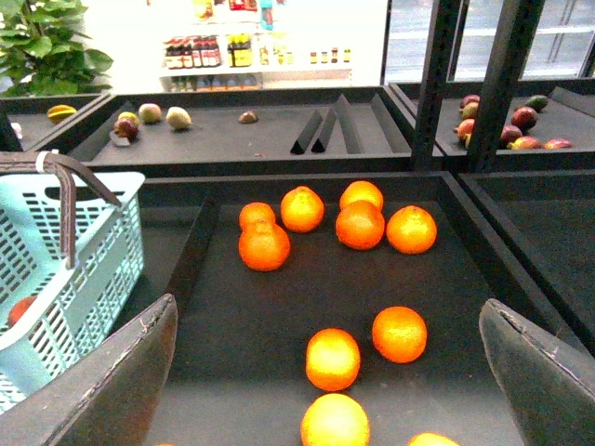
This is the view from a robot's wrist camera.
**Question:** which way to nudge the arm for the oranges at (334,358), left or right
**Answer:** right

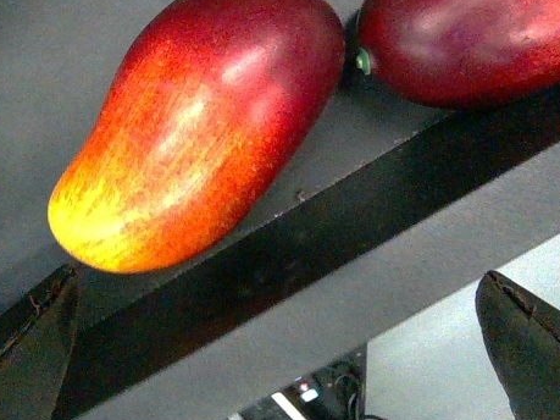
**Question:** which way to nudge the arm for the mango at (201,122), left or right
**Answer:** left

